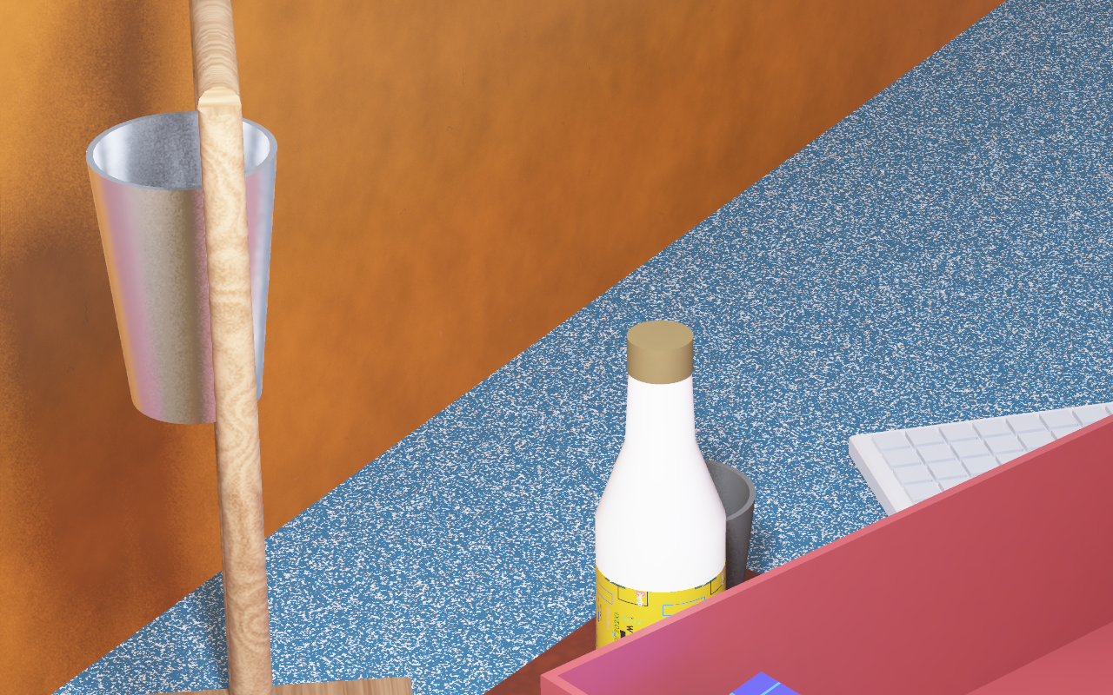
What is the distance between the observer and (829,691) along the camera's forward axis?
1907 millimetres

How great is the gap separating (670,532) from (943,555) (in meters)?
0.159

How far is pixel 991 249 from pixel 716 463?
0.482 m

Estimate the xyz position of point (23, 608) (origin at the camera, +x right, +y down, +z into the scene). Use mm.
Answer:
(-283, 138, 2156)

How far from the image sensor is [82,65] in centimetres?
208.6

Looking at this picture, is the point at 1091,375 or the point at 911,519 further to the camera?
the point at 1091,375

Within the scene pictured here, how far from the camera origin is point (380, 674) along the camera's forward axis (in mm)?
2007

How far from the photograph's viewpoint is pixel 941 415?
2238mm

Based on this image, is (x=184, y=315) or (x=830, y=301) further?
(x=830, y=301)

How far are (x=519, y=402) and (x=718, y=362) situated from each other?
0.121 m

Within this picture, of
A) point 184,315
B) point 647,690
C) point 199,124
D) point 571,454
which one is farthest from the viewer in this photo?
point 571,454

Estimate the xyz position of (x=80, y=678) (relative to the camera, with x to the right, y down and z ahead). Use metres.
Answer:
(-0.235, 0.164, 2.007)

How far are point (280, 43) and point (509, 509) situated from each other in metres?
0.295

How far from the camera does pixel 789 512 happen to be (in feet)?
7.038

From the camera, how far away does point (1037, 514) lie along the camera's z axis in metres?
1.964

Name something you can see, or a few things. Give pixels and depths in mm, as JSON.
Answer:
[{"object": "cup", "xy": [171, 255], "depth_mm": 1652}]

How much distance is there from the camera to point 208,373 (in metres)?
1.685

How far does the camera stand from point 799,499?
2156 mm
